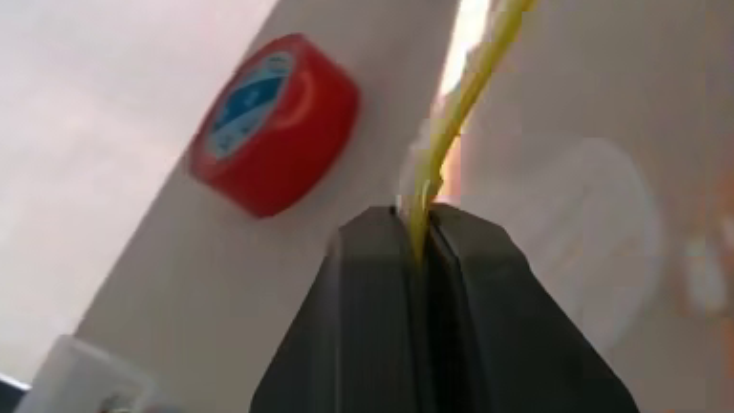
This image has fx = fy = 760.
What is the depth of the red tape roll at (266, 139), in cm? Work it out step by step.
True size ~ 10.3 cm
Edges: (225, 195), (327, 59)
Size in the image = sqrt((327 - 225)**2 + (195 - 59)**2) = 170 px
Depth = focal length * true size / size in the image = 760 * 10.3 / 170 = 46.0 cm
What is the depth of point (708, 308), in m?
0.221
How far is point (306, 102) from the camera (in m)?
0.443
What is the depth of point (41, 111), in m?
0.788
